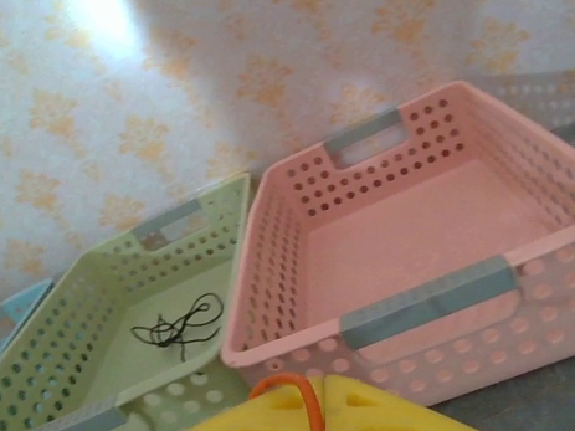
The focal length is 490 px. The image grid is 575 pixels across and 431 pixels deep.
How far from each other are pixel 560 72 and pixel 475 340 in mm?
329

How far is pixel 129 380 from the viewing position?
428 millimetres

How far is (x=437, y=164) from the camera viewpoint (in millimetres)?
473

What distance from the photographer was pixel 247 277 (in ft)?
1.039

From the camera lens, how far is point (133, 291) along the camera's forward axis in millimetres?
555

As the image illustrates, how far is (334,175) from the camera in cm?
48.7

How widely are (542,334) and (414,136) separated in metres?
0.272

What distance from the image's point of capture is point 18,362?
397 millimetres

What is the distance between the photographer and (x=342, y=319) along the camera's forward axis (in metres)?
0.223

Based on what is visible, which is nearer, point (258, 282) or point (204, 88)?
point (258, 282)

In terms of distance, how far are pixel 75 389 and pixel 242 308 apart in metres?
0.238

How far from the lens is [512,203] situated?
37.8cm

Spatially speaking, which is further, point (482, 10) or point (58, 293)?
point (58, 293)

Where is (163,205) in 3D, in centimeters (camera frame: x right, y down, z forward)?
(-13.6, -1.1, 54.7)

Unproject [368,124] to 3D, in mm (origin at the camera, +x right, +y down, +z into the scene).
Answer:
(79, -88, 469)

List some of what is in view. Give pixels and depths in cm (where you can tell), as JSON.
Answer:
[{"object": "green basket", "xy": [72, 344], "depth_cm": 46.1}, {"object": "red-orange cable", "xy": [316, 420]}, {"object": "pink basket", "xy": [431, 301], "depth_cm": 20.8}]

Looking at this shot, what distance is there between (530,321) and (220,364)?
15.8 cm

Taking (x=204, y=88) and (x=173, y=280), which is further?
(x=173, y=280)
